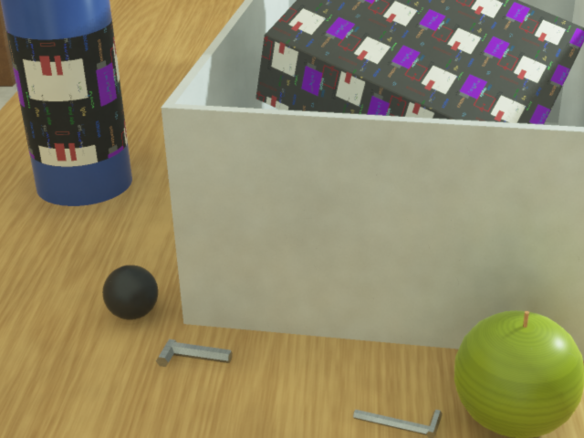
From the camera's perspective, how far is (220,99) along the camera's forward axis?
681mm

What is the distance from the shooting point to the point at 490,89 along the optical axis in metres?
0.641

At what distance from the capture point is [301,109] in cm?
68.0

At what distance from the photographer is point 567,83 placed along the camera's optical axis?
0.884m

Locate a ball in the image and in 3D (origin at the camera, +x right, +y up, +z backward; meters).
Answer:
[130, 292], at (-0.114, -0.052, -0.634)

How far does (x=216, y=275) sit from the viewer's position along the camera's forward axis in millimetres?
625

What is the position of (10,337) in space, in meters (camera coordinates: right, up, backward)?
(-0.201, -0.084, -0.644)

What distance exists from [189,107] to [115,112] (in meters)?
0.245

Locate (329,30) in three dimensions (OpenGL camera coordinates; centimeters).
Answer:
(2.8, 13.9, -65.9)

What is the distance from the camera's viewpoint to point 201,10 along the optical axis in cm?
130.6

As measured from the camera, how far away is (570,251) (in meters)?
0.565

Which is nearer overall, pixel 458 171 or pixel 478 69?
pixel 458 171

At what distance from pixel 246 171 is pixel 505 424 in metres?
0.224

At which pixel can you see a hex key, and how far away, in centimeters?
(192, 352), 61.4 centimeters

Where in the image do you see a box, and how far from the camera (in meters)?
[419,59], 0.652 meters

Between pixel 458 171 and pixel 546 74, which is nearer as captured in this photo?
pixel 458 171

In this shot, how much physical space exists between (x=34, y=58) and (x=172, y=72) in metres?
0.360

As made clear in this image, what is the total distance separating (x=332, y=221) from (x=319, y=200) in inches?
0.68

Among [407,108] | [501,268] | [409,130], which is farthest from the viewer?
[407,108]

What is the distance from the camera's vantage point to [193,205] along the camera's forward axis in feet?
1.967
